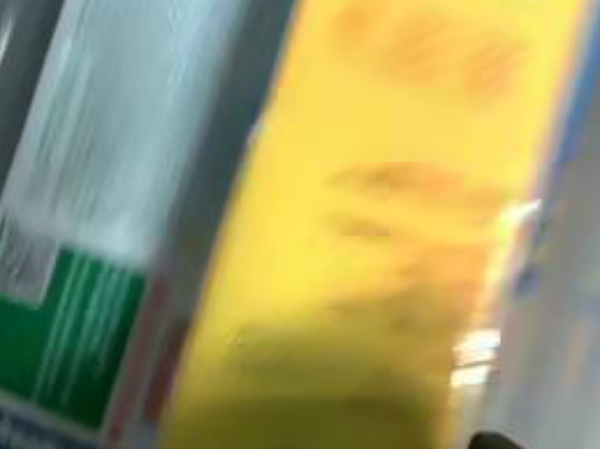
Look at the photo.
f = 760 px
Distance from camera: which is greater, the spot at (584,190) or the spot at (480,82)? Answer: the spot at (584,190)
Which of the spot at (130,89) and the spot at (214,341) is at the front, depth-wise? Answer: the spot at (214,341)
How much more distant from the viewpoint is the spot at (35,251) than the spot at (457,177)? Answer: 35 mm
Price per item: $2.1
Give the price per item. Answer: $2.1 per item
Camera-to-yellow box seen at (353,255) range? Answer: 114 mm
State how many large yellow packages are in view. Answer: There is one large yellow package.
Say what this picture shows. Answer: It shows a blurry close-up of a yellow package beside a pale, shiny item with a green panel.
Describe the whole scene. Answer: A blurry close-up shows a large yellow package with faint orange and dark markings, tilted across the middle and right of the view. To its left is a pale, shiny item with a green panel near the bottom. The right edge shows a blurred grey and blue area, with bright glints along the side of the yellow package.
